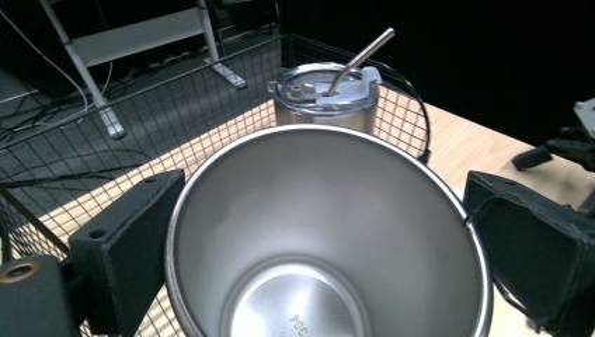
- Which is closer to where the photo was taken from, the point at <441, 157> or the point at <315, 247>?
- The point at <315, 247>
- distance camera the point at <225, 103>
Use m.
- 1.7 m
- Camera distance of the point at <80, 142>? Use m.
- 1.5 m
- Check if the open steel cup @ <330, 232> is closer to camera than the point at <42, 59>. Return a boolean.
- True
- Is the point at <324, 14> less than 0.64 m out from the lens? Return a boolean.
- False
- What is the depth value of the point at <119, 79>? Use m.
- 2.0 m
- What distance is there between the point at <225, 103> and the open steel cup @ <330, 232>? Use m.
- 1.7 m
